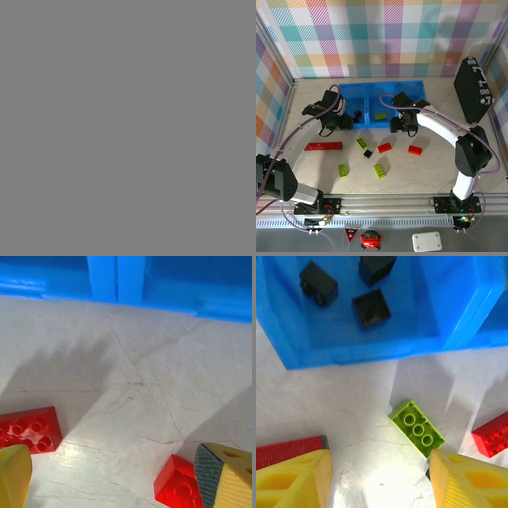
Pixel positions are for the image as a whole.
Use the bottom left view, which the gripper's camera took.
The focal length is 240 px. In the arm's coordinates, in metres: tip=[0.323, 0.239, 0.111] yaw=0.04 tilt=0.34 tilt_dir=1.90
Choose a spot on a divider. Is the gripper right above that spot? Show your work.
Divider: at (100, 257)
Where the gripper would land: (124, 394)
Error right in the picture ≈ -0.005 m
Error up in the picture ≈ 0.077 m
Picture right, in the arm's axes = (cos(yaw), sin(yaw)) = (cos(0.04), sin(0.04)) = (0.999, 0.040)
Picture up, in the arm's axes = (-sin(yaw), cos(yaw)) = (-0.040, 0.999)
Move = error right * picture right + error up * picture up = -0.005 * (0.999, 0.040) + 0.077 * (-0.040, 0.999) = (-0.008, 0.077) m
Target = tip + move = (0.323, 0.239) + (-0.008, 0.077) = (0.315, 0.316) m
Length of the move = sqrt((-0.008)^2 + 0.077^2) = 0.077 m
Lined up (within 0.02 m)? 0.077 >= 0.02, so no
